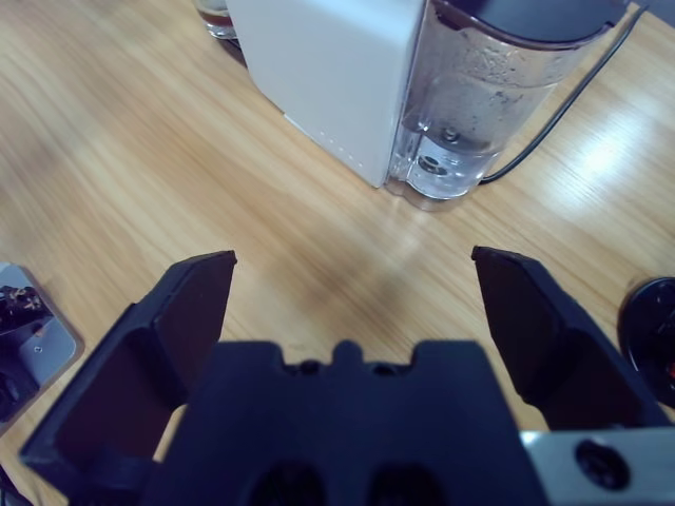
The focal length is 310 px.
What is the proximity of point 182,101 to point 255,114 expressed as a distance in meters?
0.077

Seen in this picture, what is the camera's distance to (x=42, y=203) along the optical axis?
11.35 inches

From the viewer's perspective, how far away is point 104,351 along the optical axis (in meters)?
0.065

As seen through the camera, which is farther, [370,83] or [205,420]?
[370,83]

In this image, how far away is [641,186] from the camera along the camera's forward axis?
29.5 centimetres

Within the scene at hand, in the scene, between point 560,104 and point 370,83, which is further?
point 560,104

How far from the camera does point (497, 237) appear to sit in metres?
0.281

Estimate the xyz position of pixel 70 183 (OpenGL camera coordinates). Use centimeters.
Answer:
(-26.3, 8.0, -29.3)

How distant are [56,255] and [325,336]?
0.251 m

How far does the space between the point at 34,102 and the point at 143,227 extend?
0.210 metres

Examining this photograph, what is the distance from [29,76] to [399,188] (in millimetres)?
429

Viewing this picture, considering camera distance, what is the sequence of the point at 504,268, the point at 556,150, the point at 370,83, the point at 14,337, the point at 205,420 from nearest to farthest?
the point at 205,420
the point at 504,268
the point at 370,83
the point at 14,337
the point at 556,150

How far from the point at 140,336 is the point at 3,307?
0.876 ft

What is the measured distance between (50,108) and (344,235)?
0.341 m

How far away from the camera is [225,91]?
1.057 feet

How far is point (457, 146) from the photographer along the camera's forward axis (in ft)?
0.659

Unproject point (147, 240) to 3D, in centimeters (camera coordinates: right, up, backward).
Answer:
(-17.7, 2.4, -27.8)

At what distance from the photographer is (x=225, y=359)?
2.24 inches

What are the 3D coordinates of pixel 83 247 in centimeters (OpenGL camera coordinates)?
(-23.4, 1.9, -27.6)

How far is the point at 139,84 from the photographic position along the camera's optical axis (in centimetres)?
32.4

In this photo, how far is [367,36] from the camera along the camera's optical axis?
0.167 meters

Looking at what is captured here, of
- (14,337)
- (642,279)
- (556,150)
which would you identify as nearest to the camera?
(14,337)

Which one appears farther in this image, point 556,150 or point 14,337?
point 556,150
